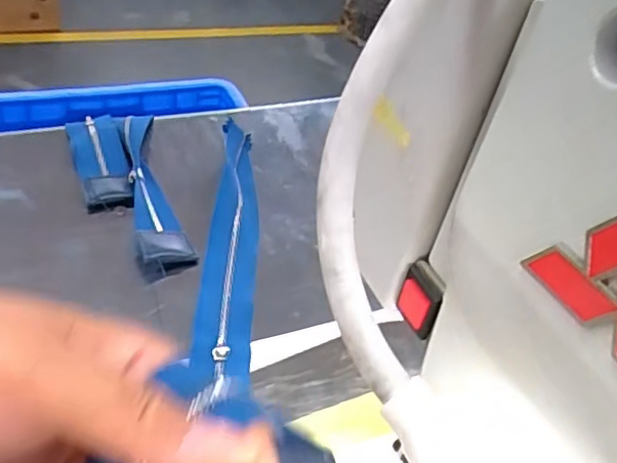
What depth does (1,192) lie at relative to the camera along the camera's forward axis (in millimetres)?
412

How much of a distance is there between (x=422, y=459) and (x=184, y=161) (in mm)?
378

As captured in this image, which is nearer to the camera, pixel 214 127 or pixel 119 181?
pixel 119 181

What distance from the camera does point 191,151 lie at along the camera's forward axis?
0.49m

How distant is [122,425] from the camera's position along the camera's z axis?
0.497 ft

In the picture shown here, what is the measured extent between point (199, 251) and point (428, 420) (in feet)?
0.93

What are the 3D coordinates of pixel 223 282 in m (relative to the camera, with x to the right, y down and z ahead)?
(-0.051, 0.031, 0.383)

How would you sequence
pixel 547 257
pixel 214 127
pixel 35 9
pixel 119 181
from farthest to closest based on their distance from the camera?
pixel 35 9 → pixel 214 127 → pixel 119 181 → pixel 547 257

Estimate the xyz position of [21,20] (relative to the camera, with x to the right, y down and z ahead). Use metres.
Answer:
(-0.999, -0.732, 2.202)

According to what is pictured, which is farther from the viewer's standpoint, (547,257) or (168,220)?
(168,220)

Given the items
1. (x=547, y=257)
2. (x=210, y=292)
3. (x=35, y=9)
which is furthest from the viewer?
(x=35, y=9)

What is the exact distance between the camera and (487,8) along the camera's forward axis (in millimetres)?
153

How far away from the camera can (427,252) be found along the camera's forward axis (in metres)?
0.20

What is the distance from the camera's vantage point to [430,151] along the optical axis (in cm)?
18.4

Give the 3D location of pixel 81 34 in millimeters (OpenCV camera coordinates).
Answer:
(-835, -726, 2330)

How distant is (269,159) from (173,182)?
0.261ft

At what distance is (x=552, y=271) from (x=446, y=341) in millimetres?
59

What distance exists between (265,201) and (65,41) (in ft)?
7.10

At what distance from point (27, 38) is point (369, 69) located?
8.015ft

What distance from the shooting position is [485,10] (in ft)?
0.50

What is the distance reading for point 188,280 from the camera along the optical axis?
15.08 inches

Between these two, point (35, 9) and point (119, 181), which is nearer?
point (119, 181)

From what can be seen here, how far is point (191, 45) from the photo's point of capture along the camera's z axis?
2561 mm
